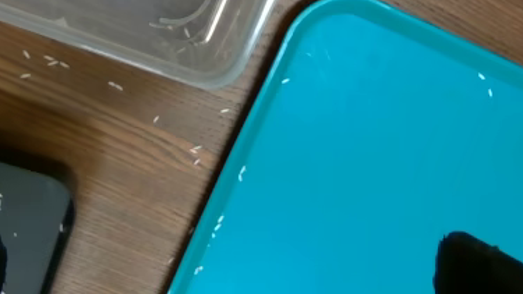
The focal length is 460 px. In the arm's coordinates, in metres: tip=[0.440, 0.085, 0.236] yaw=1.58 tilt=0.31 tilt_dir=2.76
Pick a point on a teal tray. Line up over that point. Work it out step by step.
Teal tray: pixel (410, 142)
Going straight down, the gripper lands at: (182, 80)
Offset right in the picture ≈ 0.178 m
Offset up in the picture ≈ -0.052 m
Picture right, in the arm's axes = (cos(yaw), sin(yaw)) = (cos(1.58), sin(1.58)) = (-0.009, 1.000)
Picture up, in the arm's axes = (-sin(yaw), cos(yaw)) = (-1.000, -0.009)
Move = offset right · picture right + offset up · picture up = 0.178 · (-0.009, 1.000) + (-0.052) · (-1.000, -0.009) = (0.050, 0.178) m
Target = tip + move = (0.440, 0.085) + (0.050, 0.178) = (0.490, 0.263) m
Length of the move = √(0.050² + 0.178²) = 0.185 m
Lined up before the move (within 0.02 m)? 0.185 ≥ 0.02, so no
